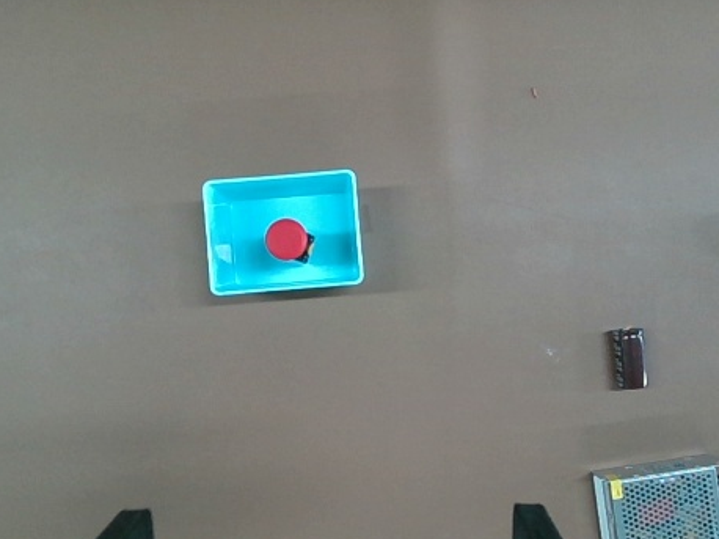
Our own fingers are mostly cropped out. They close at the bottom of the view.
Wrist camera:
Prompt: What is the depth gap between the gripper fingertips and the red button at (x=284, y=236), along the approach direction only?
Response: 40.5 centimeters more.

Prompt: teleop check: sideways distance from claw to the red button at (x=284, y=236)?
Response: 7.4 centimeters left to line up with the red button at (x=284, y=236).

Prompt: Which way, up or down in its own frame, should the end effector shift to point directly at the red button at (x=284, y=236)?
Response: To aim directly at the red button at (x=284, y=236), the end effector must shift, in its own frame, up.

